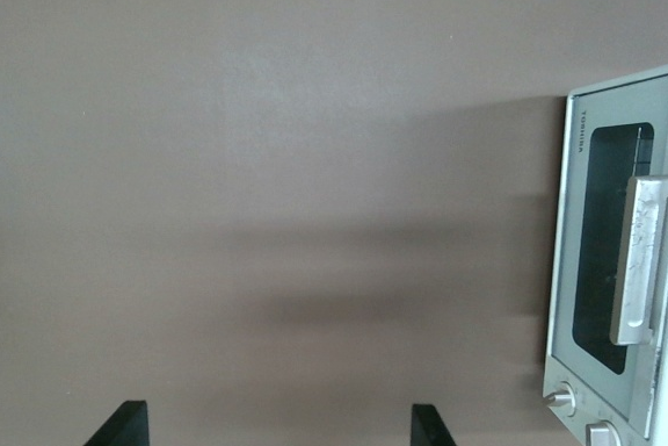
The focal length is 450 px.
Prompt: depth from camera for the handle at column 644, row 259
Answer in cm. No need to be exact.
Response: 34 cm

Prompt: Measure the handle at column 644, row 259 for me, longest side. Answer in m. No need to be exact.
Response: 0.13 m

